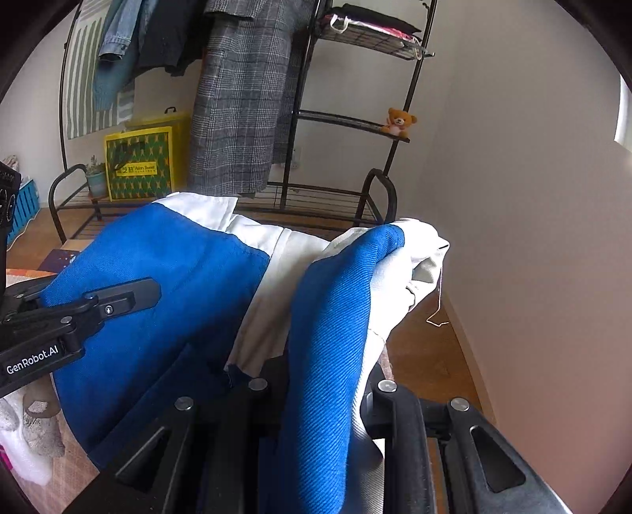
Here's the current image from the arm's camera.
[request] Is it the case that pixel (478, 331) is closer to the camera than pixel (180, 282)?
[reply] nope
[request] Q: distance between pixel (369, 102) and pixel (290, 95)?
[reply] 19.2 inches
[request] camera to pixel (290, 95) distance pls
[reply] 22.6 inches
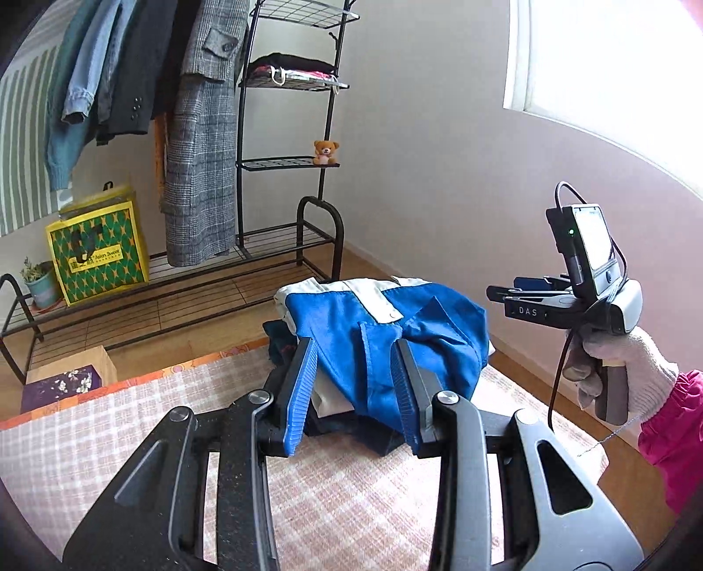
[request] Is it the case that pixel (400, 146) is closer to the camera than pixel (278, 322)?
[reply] nope
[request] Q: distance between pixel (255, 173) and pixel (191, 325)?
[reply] 29.2 inches
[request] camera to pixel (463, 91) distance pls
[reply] 31.8 inches
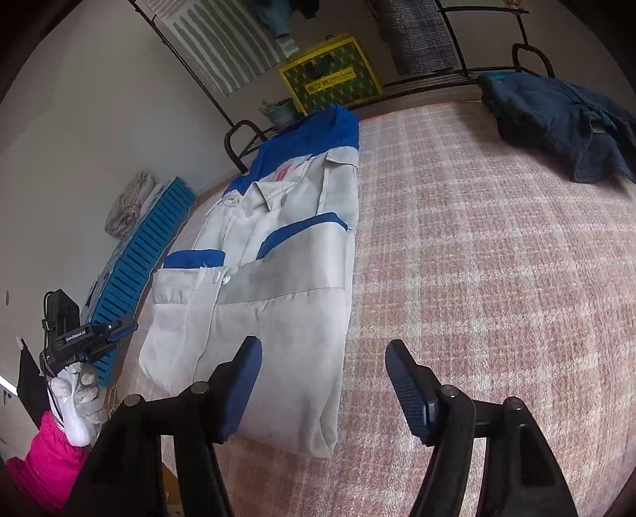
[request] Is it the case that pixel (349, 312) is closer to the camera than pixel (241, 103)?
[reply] yep
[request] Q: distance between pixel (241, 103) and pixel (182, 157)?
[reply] 30.5 inches
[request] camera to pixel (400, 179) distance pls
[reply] 10.2 inches
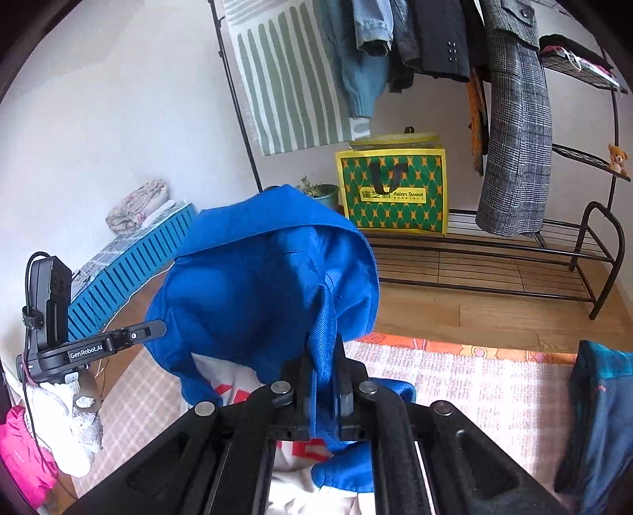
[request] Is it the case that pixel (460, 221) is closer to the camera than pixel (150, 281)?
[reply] yep
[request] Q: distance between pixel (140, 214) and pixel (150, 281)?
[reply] 22.5 inches
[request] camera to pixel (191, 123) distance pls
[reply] 49.2 inches
